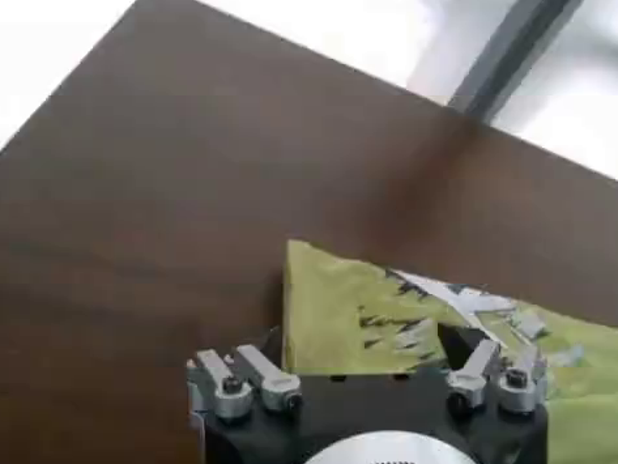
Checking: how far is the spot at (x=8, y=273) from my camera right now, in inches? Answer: Looks like 9.2 inches.
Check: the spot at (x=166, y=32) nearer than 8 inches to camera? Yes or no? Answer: No
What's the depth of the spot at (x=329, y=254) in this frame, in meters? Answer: Roughly 0.315 meters.
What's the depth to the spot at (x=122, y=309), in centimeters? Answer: That's 24.2 centimeters.
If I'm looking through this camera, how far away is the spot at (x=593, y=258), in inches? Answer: Roughly 16.8 inches.
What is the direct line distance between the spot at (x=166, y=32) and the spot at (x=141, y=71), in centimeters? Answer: Best guess: 7.6 centimeters.
